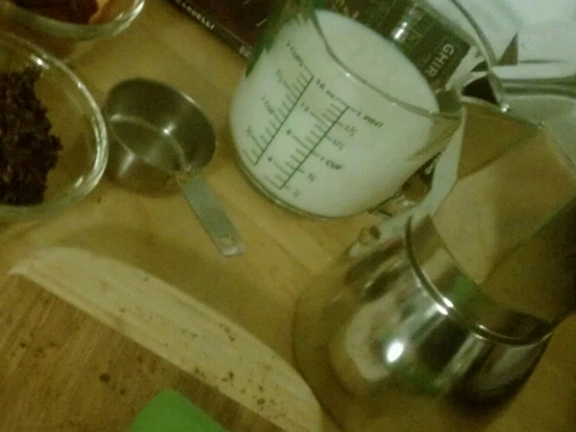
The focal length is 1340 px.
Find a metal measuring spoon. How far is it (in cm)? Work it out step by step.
Pixel: (166, 151)
Opposite edges: (119, 83), (238, 253)
Apparent span = √((238 - 119)² + (253 - 83)²) = 208 px
Physical span ≈ 10.1 cm
Depth = focal length · physical span / apparent span = 1340 · 10.1 / 208 = 65.1 cm
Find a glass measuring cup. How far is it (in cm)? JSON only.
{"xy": [351, 72], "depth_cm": 58.8}
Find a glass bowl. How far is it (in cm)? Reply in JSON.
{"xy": [9, 11], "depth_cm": 60.3}
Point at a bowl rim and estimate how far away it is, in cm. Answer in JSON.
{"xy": [10, 6], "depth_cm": 60.0}
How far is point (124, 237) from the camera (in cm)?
60.7
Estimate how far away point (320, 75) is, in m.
0.601
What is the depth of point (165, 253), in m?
0.612
